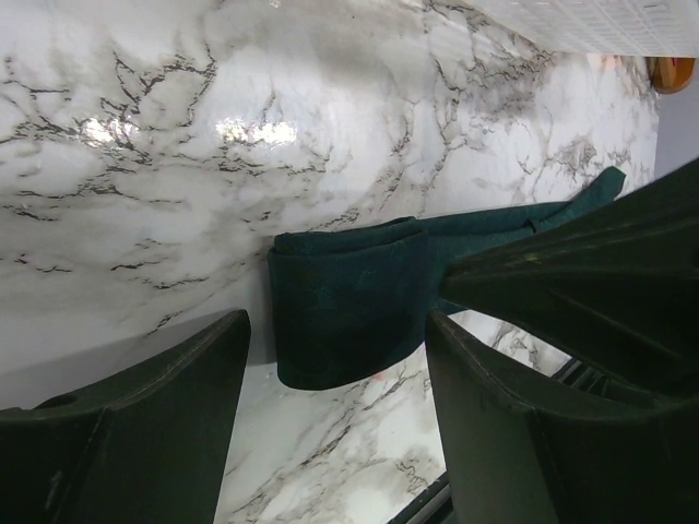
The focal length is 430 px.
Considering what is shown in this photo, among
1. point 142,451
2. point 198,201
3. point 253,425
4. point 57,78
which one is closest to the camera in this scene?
point 142,451

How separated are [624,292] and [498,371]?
0.066 metres

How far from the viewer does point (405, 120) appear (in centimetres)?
20.8

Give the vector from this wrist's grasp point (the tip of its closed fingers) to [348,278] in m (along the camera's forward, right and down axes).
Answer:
(0.006, 0.005, -0.015)

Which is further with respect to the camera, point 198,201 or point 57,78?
point 198,201

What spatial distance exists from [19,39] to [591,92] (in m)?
0.438

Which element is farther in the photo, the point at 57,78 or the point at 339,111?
the point at 339,111

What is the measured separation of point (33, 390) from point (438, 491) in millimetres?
241

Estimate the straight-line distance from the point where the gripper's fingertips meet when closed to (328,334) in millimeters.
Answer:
9

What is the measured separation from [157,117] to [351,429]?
6.15 inches

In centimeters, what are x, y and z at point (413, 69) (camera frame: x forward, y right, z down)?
(20.7, 3.0, -9.6)

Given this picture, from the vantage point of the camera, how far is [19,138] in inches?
4.07

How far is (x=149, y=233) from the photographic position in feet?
0.419

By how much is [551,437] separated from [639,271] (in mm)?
83

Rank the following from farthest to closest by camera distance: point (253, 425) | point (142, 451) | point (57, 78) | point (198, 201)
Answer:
point (253, 425) > point (198, 201) > point (57, 78) > point (142, 451)

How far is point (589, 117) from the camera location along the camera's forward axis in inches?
15.73

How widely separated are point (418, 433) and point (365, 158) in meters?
0.159

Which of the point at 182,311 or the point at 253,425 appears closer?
the point at 182,311

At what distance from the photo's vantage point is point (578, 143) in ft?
1.265

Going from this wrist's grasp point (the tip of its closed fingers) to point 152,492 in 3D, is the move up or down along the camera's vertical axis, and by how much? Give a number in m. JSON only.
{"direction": "down", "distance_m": 0.024}

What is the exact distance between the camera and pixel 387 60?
0.634 feet

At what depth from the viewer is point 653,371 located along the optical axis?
141mm

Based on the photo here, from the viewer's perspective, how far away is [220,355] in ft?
0.386

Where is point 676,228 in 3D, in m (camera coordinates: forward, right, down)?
(0.114, 0.088, -0.010)

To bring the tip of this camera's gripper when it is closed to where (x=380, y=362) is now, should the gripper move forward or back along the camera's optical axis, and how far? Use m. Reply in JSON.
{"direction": "forward", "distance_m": 0.022}

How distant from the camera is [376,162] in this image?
0.641 ft

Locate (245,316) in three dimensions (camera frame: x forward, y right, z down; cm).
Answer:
(14.5, -3.6, 1.7)
